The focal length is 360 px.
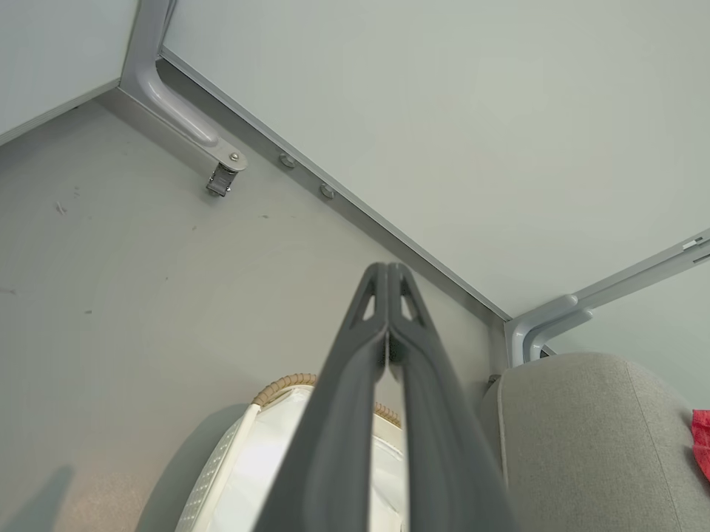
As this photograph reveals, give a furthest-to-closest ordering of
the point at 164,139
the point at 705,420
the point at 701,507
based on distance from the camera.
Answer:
the point at 164,139
the point at 705,420
the point at 701,507

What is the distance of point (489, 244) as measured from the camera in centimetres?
74.2

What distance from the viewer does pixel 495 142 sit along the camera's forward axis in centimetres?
59.1

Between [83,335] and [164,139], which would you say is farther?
[164,139]

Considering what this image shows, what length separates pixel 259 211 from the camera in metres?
0.670

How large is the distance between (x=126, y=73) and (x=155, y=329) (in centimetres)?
35.8

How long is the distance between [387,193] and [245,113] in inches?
11.78

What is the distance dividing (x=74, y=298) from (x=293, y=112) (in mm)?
431

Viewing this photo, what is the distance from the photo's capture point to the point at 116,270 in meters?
0.480

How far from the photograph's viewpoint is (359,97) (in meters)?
0.591

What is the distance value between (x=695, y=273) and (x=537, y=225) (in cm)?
35.0

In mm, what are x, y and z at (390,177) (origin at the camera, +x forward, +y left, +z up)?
(686, -69, 170)

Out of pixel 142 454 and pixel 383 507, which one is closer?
pixel 142 454

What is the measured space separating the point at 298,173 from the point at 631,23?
2.010ft

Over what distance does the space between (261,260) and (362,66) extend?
35.4 centimetres

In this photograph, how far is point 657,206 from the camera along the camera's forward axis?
0.601 metres

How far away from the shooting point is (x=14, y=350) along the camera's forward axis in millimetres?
382

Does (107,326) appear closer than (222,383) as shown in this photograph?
Yes

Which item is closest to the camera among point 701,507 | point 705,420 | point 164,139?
point 701,507

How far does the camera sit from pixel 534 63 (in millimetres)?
496

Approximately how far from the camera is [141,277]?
0.495 m

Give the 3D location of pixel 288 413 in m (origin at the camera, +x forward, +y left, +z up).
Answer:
(0.403, 0.072, -0.161)

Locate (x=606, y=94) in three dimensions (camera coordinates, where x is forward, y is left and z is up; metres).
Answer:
(0.500, -0.373, 0.255)
